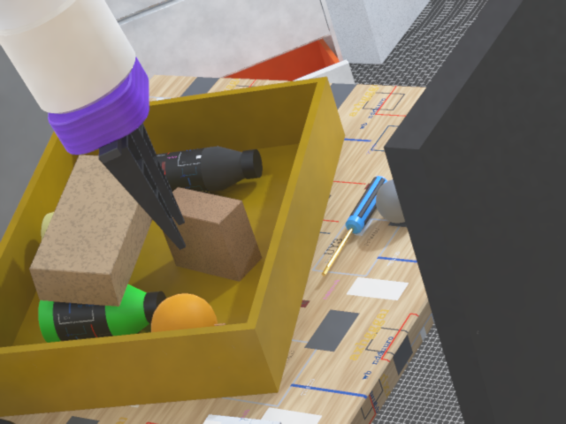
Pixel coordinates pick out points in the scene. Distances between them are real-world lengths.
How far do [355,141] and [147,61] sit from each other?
1077 millimetres

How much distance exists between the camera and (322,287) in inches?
67.80

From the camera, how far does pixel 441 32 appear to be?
11.794 feet

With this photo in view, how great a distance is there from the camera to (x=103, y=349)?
1.62 m

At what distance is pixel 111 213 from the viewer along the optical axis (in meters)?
1.72

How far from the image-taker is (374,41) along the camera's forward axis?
352.4cm

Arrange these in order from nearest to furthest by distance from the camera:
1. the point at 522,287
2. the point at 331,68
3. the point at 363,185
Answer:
the point at 522,287 < the point at 363,185 < the point at 331,68

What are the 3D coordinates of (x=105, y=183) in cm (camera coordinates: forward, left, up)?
(175.5, 17.0, 2.8)

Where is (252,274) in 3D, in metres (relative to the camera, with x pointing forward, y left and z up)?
(1.765, 0.029, -0.060)

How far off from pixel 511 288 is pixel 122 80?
0.26m

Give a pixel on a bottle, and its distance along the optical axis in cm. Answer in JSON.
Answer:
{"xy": [98, 317], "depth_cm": 170.9}

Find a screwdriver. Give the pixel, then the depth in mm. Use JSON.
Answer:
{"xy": [359, 215], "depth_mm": 1770}

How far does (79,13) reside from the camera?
1.06 meters

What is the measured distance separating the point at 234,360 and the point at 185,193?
23.9 cm

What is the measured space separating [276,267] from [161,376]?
0.468 ft

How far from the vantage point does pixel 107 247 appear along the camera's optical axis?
169.1 centimetres

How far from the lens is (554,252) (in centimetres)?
105.1

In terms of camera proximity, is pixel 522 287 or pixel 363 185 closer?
pixel 522 287

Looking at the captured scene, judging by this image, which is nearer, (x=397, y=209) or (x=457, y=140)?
(x=457, y=140)
